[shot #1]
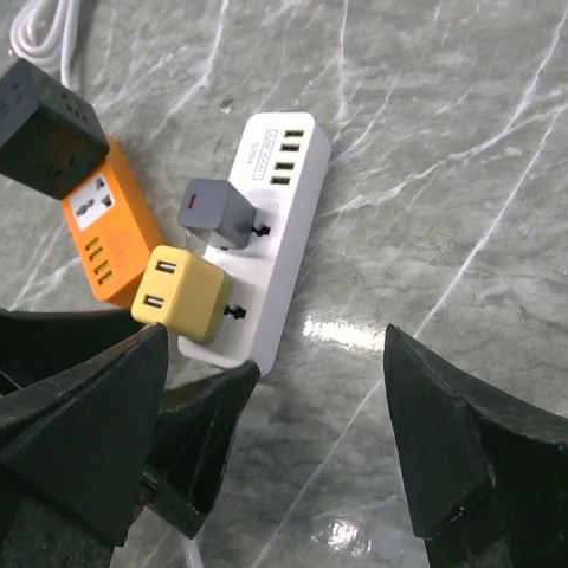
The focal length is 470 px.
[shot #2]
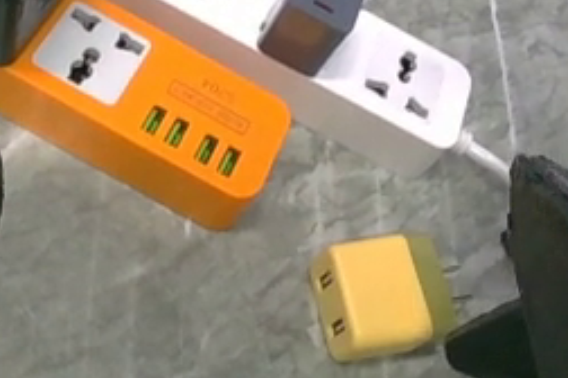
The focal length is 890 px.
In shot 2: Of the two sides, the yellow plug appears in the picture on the right.
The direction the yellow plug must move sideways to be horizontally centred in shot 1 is right.
